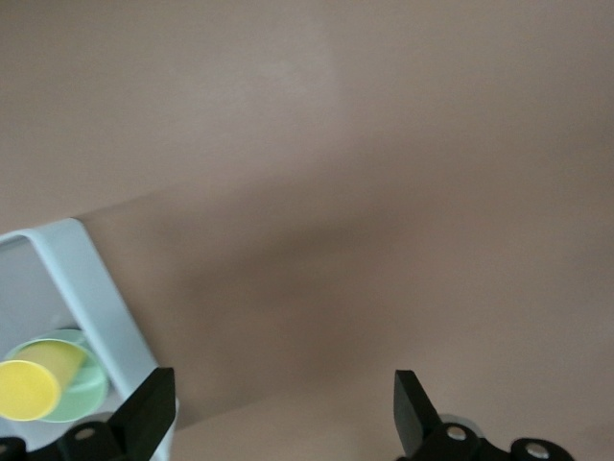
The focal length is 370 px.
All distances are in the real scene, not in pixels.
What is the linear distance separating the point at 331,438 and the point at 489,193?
454 millimetres

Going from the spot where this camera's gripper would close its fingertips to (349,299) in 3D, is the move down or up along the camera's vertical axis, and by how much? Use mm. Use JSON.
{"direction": "down", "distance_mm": 30}

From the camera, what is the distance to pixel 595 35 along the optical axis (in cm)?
45.9

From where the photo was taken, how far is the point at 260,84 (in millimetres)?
439

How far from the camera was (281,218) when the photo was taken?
0.488 metres

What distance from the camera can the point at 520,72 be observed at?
46.3 cm

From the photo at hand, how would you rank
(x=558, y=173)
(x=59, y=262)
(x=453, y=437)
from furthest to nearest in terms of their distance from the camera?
(x=558, y=173) > (x=59, y=262) > (x=453, y=437)

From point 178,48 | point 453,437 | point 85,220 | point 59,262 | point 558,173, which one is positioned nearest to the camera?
point 453,437

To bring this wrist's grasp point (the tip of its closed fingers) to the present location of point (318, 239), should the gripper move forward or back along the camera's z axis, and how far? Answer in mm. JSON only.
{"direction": "forward", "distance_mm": 337}

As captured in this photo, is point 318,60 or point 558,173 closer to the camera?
point 318,60

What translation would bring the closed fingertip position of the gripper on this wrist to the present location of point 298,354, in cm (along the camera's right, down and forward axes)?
(-0.6, 11.6, 38.7)

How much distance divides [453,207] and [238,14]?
1.179ft

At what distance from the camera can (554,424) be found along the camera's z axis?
2.103 feet

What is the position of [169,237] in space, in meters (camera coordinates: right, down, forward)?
(-0.183, 0.004, 0.482)

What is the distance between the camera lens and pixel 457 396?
60.3cm

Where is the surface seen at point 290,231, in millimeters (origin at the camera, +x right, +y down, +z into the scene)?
(-26, -4, 495)

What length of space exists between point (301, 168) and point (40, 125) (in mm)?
309

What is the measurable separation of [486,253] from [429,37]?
0.299m

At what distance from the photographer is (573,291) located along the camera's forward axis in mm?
567

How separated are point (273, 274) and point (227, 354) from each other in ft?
0.470

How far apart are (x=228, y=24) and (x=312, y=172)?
0.193 m

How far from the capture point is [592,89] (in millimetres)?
478

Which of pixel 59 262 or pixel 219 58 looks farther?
pixel 219 58

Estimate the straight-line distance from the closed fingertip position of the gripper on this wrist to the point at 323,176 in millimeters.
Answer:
343

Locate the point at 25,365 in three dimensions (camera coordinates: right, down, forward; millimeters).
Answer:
(-313, 144, 405)

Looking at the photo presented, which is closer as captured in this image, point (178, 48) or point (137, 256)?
point (178, 48)

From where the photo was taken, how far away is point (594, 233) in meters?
0.541
